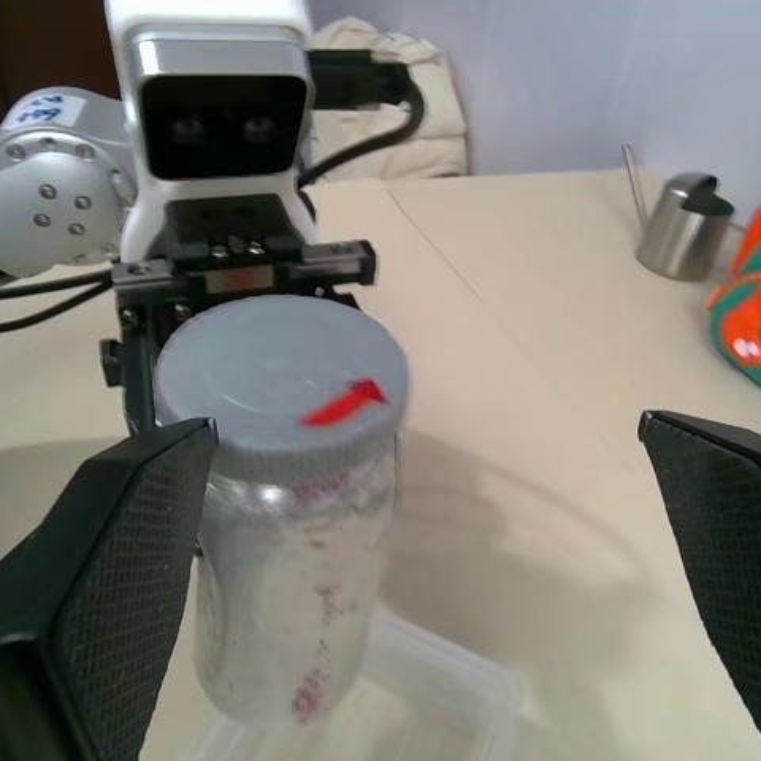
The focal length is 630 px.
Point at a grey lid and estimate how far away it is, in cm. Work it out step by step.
Location: (282, 368)
Edge pixels: (156, 390), (406, 390)
Span in the image = 406 - 156 = 250 px
Actual span ≈ 4.8 cm
Depth = focal length × actual span / span in the image = 630 × 4.8 / 250 = 12.1 cm
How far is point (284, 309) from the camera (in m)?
0.137
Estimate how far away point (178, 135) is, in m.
0.155
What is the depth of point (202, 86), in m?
0.142
